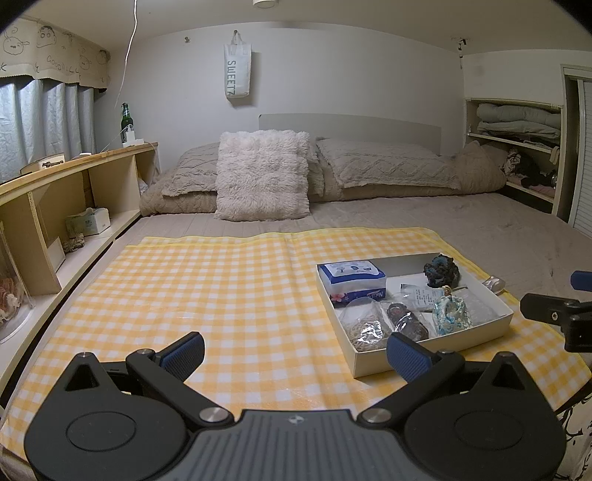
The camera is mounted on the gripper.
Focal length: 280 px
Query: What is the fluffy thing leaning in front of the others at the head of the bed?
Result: It is a fluffy, light-coloured square cushion.
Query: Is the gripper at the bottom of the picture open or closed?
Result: The gripper is open, with a wide gap between its two fingers.
Query: Give an estimate of the distance between the yellow checked cloth near (222, 289) and the floral drawstring pouch near (451, 313). Use cm.
Result: Looks like 46.1 cm.
Query: how wide the blue tissue pack near (351, 281) is (cm)?
Result: Maybe 7.2 cm.
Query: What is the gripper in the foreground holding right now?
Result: Nothing, it's empty.
